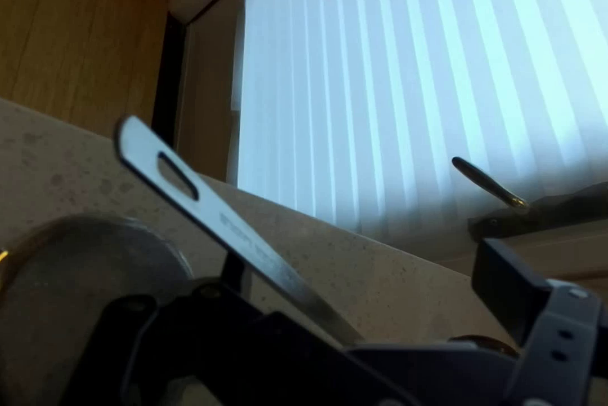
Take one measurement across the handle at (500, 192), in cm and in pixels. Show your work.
Actual size ≈ 11.6 cm
Edges: (452, 158), (529, 213)
Size in pixels = sqrt((529 - 452)^2 + (213 - 158)^2) = 95 px
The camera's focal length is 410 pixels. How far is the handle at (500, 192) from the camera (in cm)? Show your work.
Depth = focal length * actual size / size in pixels = 410 * 11.6 / 95 = 50.1 cm
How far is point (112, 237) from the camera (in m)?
0.14
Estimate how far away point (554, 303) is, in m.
0.11
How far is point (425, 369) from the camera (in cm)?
8.8
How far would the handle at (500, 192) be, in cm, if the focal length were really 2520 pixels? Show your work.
Depth = focal length * actual size / size in pixels = 2520 * 11.6 / 95 = 307.7 cm
